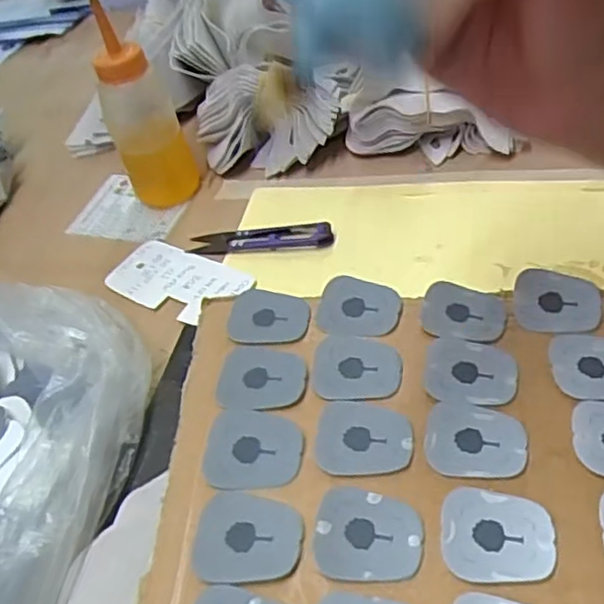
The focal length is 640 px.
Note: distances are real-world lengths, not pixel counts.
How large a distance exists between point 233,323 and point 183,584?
4.79 inches

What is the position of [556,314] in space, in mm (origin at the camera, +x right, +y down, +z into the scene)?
(118, 6, 300)

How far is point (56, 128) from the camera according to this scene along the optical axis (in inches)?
24.54

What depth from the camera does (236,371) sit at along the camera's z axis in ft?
0.950

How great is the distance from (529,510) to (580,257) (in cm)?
18.9

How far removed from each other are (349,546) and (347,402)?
0.203 feet

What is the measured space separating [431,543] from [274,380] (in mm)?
94

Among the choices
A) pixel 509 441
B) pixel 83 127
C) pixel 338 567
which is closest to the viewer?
pixel 338 567

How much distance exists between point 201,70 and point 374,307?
0.299 metres

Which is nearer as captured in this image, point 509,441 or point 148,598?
point 148,598

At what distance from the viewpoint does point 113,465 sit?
298mm

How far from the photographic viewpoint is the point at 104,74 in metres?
0.427

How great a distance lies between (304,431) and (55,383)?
12.4 cm

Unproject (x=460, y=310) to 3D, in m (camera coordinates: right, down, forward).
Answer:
(0.075, 0.004, 0.306)

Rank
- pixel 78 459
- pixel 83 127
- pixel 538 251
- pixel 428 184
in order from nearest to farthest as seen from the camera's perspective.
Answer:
1. pixel 78 459
2. pixel 538 251
3. pixel 428 184
4. pixel 83 127

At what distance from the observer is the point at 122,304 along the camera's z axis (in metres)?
0.423

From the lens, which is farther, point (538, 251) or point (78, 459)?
point (538, 251)

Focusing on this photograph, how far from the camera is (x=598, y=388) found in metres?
0.271

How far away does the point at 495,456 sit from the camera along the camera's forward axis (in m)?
0.252

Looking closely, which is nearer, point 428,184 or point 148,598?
point 148,598

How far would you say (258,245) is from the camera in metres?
0.435

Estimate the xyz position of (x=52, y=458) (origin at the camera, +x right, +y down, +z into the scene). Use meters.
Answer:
(-0.108, 0.068, 0.280)

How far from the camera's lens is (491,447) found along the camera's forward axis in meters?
0.254
